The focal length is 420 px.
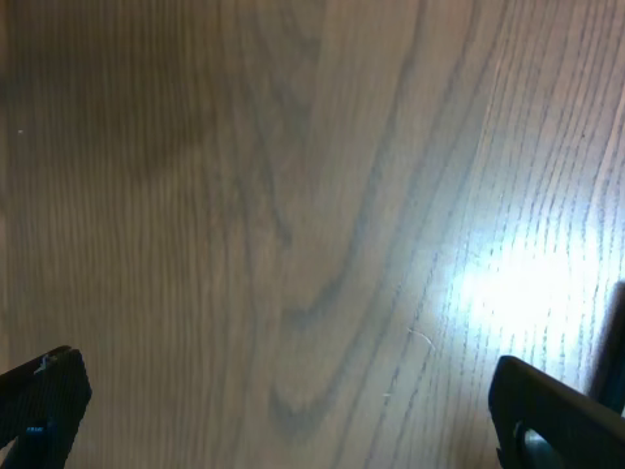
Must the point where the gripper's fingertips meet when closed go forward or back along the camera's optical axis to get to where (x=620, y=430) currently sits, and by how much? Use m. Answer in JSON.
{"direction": "back", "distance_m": 0.029}

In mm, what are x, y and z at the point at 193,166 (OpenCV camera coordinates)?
(-70, -40, 244)

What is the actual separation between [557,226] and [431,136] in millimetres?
92

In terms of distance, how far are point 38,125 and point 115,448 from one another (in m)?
0.221

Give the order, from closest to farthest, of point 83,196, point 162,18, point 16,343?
point 162,18 < point 83,196 < point 16,343

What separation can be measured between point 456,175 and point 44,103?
242 millimetres

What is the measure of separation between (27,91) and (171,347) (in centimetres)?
17.6

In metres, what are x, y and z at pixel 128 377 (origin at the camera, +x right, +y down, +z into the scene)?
(-0.123, 0.095, 0.272)

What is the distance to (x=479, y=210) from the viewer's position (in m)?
0.252

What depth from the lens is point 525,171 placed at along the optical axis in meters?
0.248

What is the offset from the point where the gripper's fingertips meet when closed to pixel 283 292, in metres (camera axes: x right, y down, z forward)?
(-0.011, 0.001, 0.167)

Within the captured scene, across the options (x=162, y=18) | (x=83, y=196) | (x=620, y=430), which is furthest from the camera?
(x=83, y=196)

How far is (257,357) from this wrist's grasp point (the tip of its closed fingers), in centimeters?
18.4

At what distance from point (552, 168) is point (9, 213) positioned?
324 mm

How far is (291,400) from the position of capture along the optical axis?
277 mm

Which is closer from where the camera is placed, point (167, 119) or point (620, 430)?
point (620, 430)

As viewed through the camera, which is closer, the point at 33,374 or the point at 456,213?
the point at 33,374

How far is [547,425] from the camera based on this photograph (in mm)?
78

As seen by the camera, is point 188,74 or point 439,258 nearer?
point 188,74

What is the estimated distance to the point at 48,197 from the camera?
0.246 meters

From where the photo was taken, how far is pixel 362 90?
0.776ft

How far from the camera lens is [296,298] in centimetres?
26.2

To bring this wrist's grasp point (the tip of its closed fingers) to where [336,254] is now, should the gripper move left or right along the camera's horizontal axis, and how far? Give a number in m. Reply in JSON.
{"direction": "right", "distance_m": 0.021}

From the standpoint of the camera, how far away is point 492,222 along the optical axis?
0.254m

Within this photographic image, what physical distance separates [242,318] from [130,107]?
0.143m

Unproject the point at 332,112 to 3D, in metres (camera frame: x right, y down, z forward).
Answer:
(0.011, -0.068, 0.239)

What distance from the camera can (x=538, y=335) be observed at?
0.270 meters
